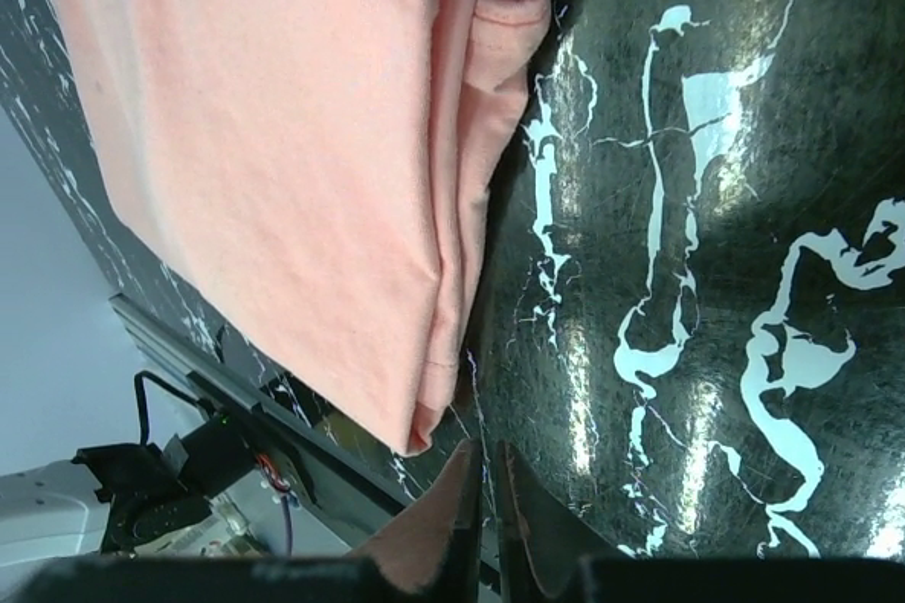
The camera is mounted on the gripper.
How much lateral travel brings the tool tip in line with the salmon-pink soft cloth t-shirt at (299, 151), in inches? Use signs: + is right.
-2.4
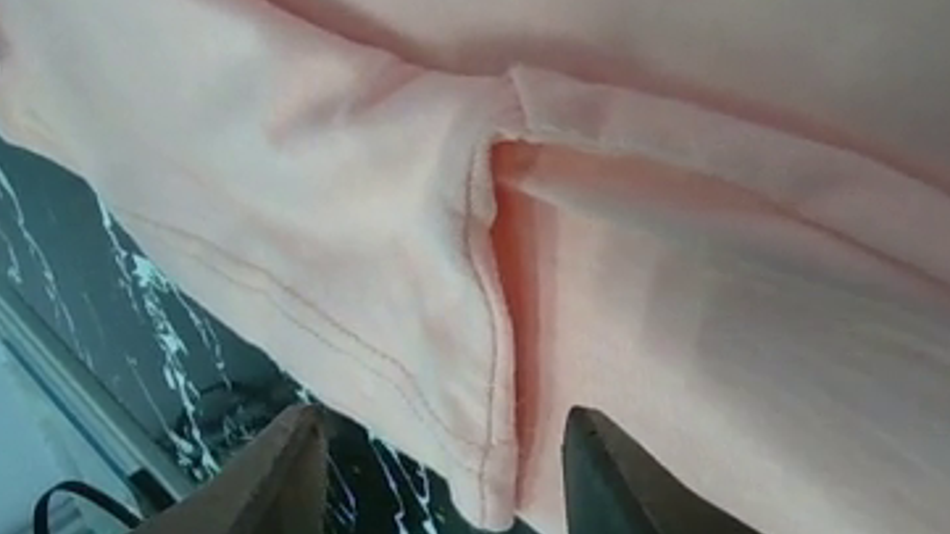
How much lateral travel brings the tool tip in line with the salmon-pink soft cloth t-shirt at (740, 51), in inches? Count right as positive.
1.4
